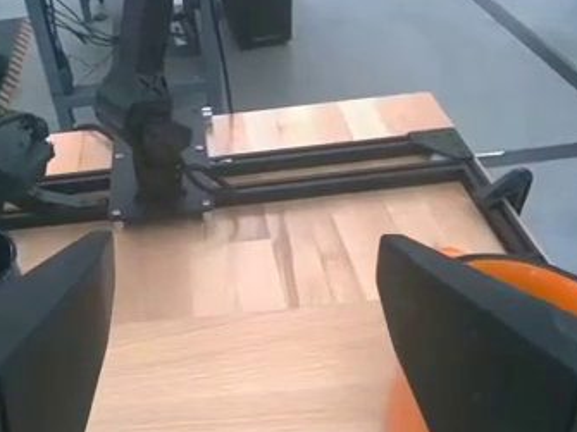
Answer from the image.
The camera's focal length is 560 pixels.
If I'm looking through this camera, how far away is pixel (254, 76)? Answer: 252.9 cm
Could you estimate how far pixel (193, 334) is from the camera? Answer: 39.4 cm
Which is farther out, pixel (521, 107) or pixel (154, 283)? Answer: Pixel (521, 107)
